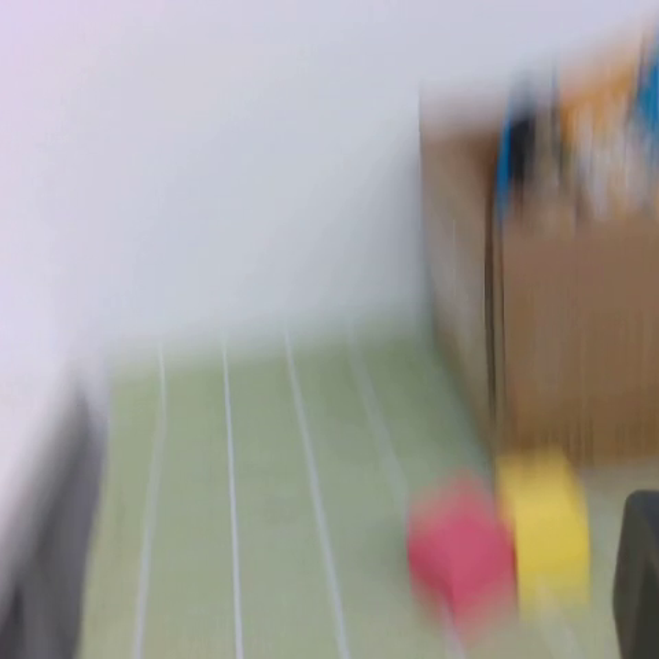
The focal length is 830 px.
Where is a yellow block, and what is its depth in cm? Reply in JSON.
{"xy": [544, 522], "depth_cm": 40.5}
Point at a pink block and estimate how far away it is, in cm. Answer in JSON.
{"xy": [461, 551], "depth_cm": 39.3}
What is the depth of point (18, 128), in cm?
60.0
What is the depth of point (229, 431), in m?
0.581
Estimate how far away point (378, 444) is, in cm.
54.9
